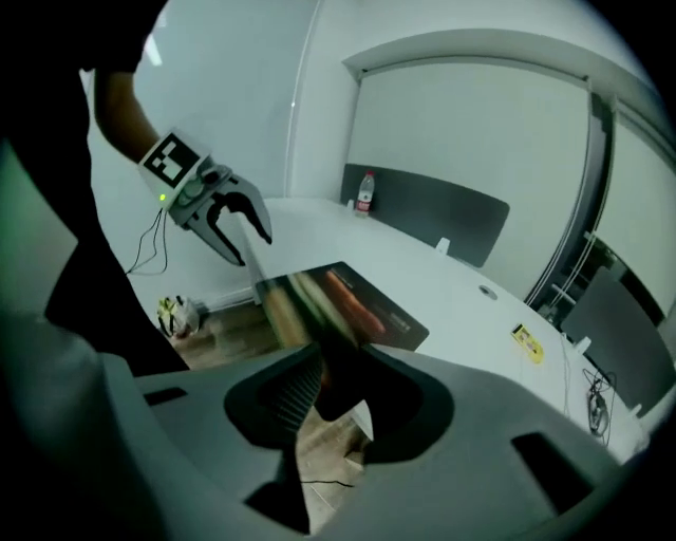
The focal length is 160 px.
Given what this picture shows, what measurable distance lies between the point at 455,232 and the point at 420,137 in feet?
1.77

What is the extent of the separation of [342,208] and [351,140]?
1.876 ft

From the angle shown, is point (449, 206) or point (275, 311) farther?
point (449, 206)

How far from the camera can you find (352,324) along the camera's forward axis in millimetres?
220

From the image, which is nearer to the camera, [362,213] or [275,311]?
[275,311]

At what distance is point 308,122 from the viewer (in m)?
0.77

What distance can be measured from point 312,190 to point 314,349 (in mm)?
1133

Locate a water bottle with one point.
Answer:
(367, 191)

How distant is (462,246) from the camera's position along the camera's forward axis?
479 millimetres

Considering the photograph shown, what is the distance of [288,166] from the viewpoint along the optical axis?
882 millimetres

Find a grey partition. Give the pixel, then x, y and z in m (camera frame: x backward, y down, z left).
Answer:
(421,216), at (-0.576, -0.207, -0.330)

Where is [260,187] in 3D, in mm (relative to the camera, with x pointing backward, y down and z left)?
(-874, -504, 495)

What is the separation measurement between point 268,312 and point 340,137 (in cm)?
120.3

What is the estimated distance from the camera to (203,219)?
168 mm

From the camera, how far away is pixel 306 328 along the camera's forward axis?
20.5 centimetres

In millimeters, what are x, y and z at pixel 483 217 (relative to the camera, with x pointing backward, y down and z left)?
(-399, -165, -467)

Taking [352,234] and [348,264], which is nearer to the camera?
[348,264]

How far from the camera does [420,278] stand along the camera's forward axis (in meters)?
0.37

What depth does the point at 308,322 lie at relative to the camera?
0.699 ft

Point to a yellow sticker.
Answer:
(526, 344)
